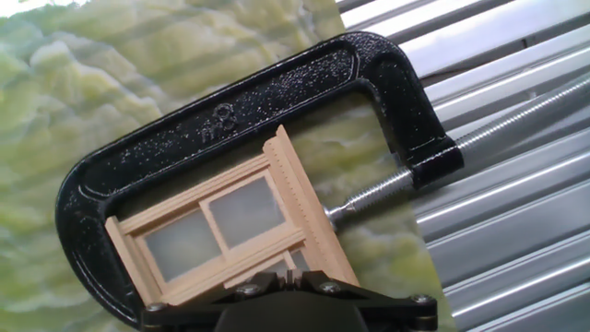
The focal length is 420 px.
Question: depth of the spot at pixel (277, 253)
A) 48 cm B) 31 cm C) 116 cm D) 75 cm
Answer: B

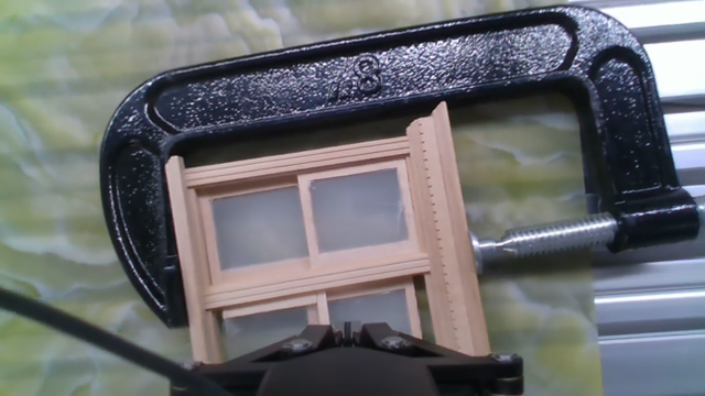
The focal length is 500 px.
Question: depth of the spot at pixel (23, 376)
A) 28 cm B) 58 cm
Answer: A

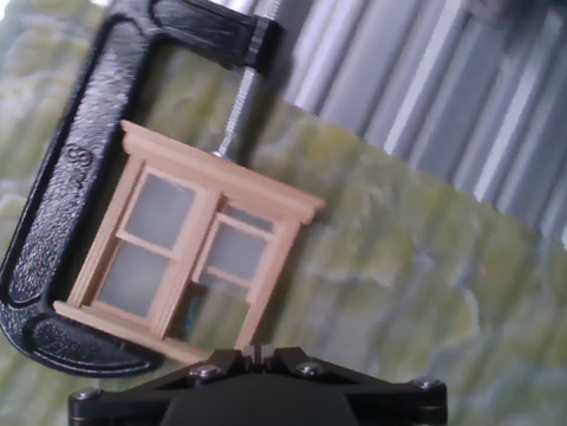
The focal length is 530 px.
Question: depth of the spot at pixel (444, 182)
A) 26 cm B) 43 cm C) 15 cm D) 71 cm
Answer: B

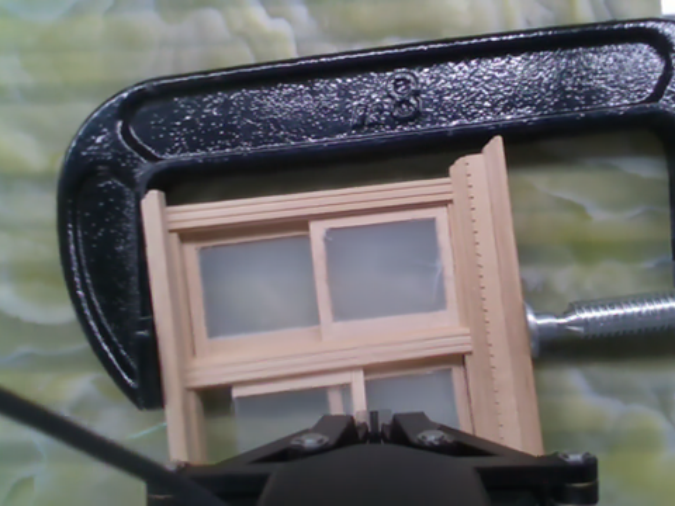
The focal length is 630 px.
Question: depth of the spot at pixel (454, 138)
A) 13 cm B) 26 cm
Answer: B

